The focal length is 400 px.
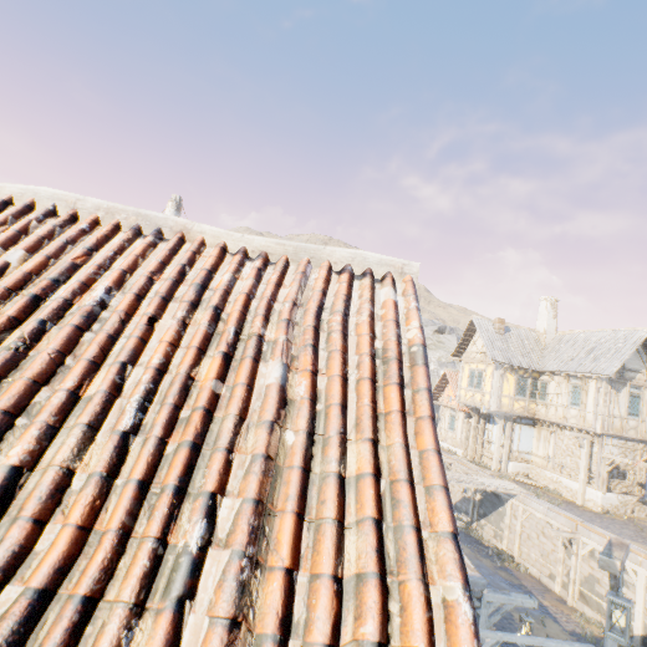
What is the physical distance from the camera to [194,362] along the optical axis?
2.37 meters

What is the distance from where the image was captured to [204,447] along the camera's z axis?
2012mm

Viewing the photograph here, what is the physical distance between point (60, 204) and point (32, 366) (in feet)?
6.38

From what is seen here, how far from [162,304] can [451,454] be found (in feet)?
100

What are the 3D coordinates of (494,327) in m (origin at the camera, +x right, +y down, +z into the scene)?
(11.71, 0.28, 27.27)

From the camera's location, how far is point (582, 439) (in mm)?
22272

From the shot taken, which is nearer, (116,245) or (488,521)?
(116,245)

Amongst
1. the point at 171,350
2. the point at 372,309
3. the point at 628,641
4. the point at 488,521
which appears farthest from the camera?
the point at 488,521

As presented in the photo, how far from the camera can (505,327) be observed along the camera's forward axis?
91.2ft

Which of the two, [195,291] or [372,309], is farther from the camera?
[372,309]

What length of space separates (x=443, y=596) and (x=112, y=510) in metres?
1.43

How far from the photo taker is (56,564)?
150 cm

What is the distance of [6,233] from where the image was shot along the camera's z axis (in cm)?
301

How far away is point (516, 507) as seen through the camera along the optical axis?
71.4 feet

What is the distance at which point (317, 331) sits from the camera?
9.26ft

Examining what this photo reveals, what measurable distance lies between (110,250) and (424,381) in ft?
8.32

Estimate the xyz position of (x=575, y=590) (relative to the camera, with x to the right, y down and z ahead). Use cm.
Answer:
(1088, 1150, 1759)

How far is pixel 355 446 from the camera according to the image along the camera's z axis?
2.17 meters

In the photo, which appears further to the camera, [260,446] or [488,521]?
[488,521]

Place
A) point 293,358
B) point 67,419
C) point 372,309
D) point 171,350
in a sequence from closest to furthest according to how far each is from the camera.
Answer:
point 67,419
point 171,350
point 293,358
point 372,309

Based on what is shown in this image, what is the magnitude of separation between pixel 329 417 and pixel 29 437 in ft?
4.77

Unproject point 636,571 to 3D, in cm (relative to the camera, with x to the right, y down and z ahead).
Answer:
(1190, 942, 1548)

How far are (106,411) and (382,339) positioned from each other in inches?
70.2
